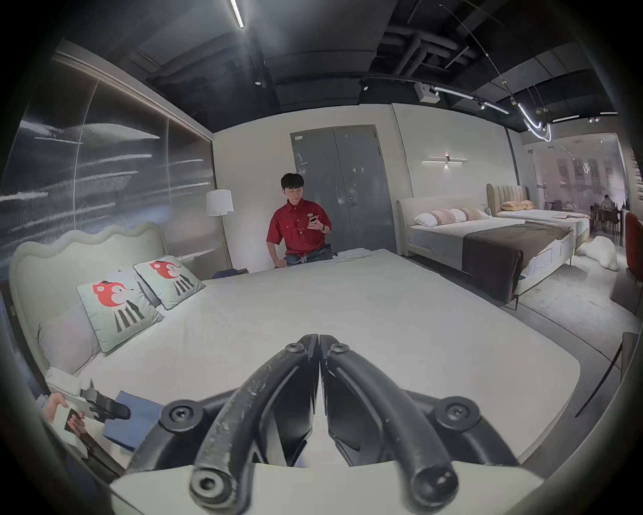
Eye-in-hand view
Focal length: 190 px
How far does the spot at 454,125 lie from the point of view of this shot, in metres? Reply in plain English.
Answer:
The camera sees the spot at 454,125 at a depth of 2.60 meters.
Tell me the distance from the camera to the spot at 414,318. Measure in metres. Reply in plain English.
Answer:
In this image, the depth of the spot at 414,318 is roughly 0.51 meters.
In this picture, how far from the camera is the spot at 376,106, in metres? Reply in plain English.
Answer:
Looking through the camera, the spot at 376,106 is about 2.58 meters away.
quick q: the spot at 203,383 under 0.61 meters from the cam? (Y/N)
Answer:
Y
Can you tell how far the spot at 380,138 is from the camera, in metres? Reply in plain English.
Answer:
The spot at 380,138 appears at a camera distance of 2.72 meters.
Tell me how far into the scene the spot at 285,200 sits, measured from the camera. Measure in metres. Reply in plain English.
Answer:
In this image, the depth of the spot at 285,200 is roughly 2.88 meters.
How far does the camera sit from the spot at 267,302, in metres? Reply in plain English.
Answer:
Measured from the camera, the spot at 267,302 is 0.83 meters away.
